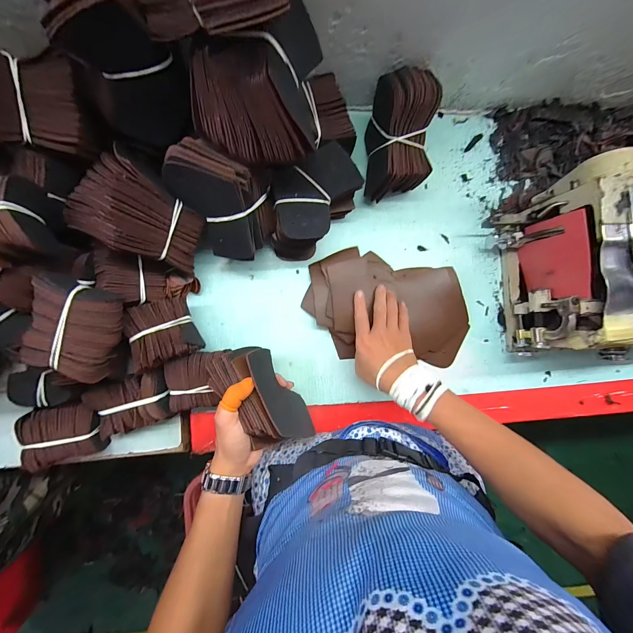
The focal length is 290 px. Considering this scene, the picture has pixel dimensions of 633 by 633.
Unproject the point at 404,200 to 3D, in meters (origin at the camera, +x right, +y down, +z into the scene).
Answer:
(0.147, -0.195, 0.481)

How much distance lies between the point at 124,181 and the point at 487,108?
578 millimetres

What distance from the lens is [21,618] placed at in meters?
1.107

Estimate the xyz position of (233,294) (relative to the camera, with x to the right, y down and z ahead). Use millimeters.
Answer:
(-132, -35, 454)

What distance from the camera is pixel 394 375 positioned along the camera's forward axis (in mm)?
381

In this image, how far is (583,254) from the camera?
379 mm

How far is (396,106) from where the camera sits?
1.235ft

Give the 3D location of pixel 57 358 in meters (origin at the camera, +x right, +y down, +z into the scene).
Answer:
(-0.274, 0.044, 0.303)

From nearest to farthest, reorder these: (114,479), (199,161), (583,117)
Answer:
1. (199,161)
2. (583,117)
3. (114,479)

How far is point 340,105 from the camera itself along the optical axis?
0.406 meters

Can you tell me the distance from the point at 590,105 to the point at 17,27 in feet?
2.675

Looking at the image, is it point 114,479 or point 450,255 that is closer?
point 450,255

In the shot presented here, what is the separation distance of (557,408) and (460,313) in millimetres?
262

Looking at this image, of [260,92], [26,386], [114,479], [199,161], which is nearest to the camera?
[260,92]

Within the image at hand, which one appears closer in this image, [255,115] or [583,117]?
[255,115]

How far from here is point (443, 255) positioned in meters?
0.489

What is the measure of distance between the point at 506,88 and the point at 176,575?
0.779 metres

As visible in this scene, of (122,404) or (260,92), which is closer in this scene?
(260,92)

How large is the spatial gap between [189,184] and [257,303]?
0.186 m

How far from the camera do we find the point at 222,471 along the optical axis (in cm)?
32.4

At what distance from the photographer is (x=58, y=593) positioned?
1.161m

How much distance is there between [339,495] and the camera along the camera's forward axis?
28.9 centimetres

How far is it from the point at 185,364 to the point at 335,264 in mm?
263
